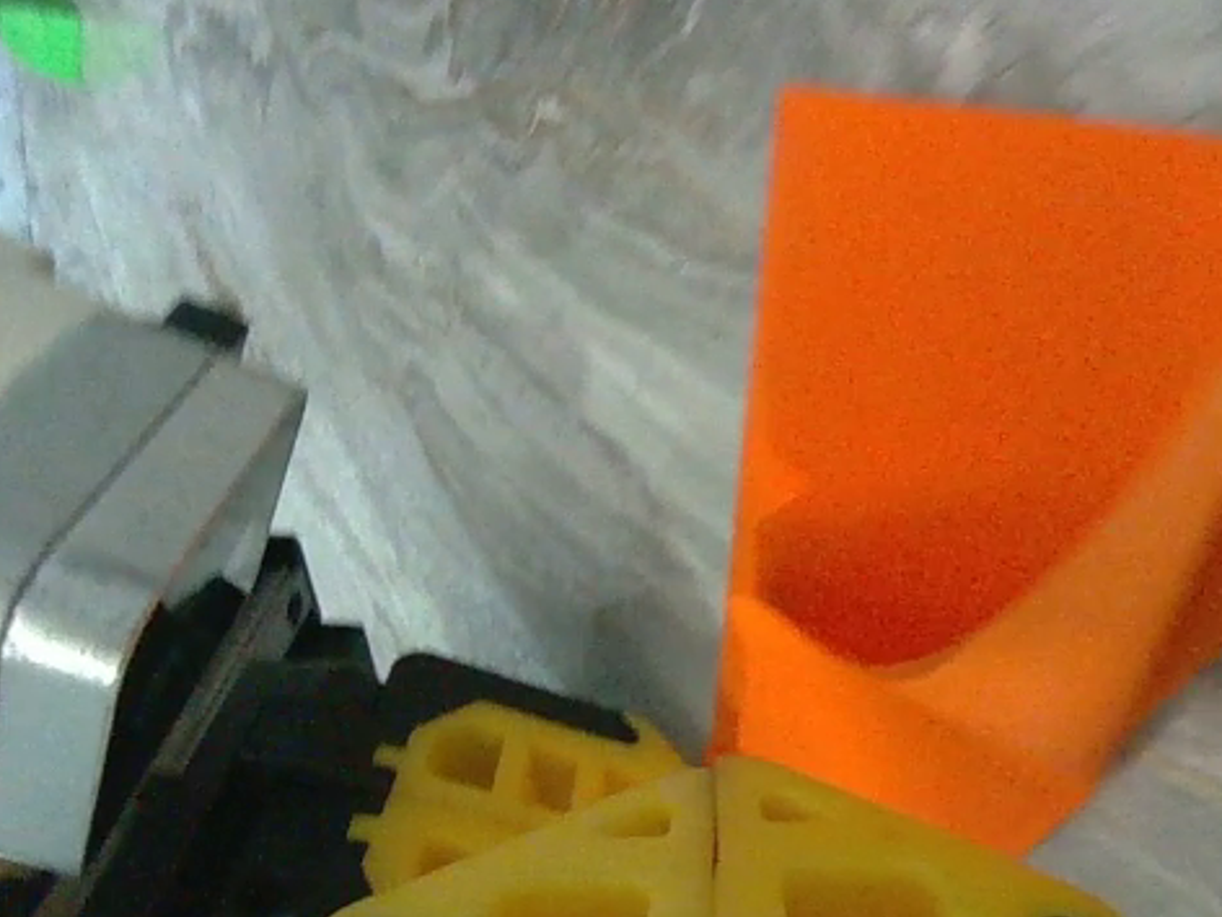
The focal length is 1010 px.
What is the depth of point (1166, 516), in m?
0.10
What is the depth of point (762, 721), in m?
0.15
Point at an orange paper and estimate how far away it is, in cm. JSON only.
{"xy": [1091, 376], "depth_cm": 10.3}
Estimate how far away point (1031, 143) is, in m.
0.10
